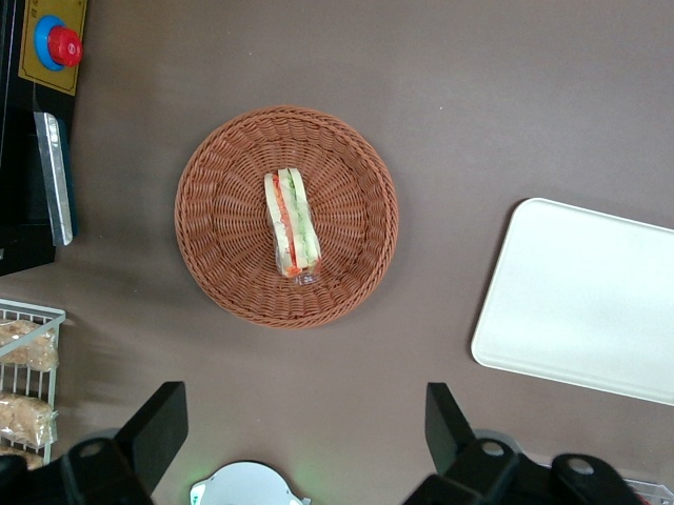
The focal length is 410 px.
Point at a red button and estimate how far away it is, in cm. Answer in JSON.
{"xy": [53, 44], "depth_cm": 46.4}
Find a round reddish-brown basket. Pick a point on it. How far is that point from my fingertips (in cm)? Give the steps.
Where the fingertips would meet: at (309, 388), depth ≈ 16.3 cm
Round reddish-brown basket: at (222, 264), depth ≈ 57.9 cm
Forward = object depth − fingertip depth = 57.9 − 16.3 = 41.6 cm
Right of the fingertips ≈ -15.4 cm
Down from the fingertips ≈ -4.3 cm
Total distance = √(forward² + right² + down²) = √(41.6² + (-15.4)² + (-4.3)²) = 44.6 cm
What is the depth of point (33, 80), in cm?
46.0
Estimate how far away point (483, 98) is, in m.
0.56
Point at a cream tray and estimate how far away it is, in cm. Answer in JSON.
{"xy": [590, 305], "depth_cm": 61.6}
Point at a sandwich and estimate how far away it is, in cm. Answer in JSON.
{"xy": [292, 221], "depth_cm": 50.0}
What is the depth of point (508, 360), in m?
0.63
